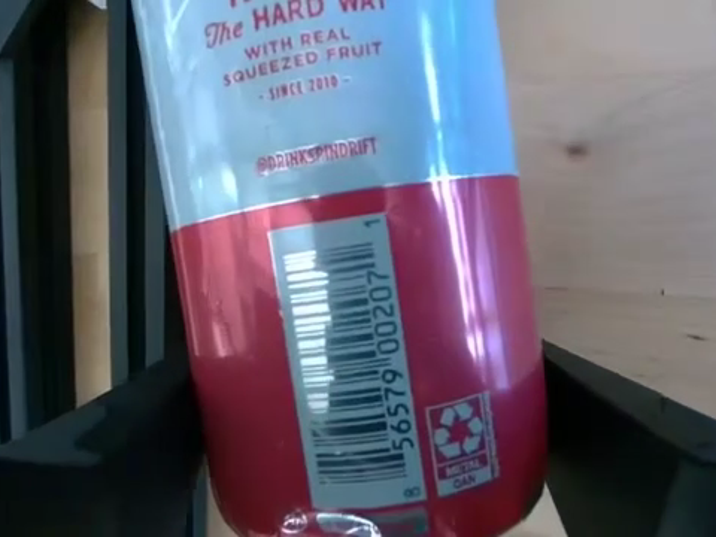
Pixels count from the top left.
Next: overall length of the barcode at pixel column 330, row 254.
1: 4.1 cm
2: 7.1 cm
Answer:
1
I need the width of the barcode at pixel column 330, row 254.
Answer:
1.6 cm.
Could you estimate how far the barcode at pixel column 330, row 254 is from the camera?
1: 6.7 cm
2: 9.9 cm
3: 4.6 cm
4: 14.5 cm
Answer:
1
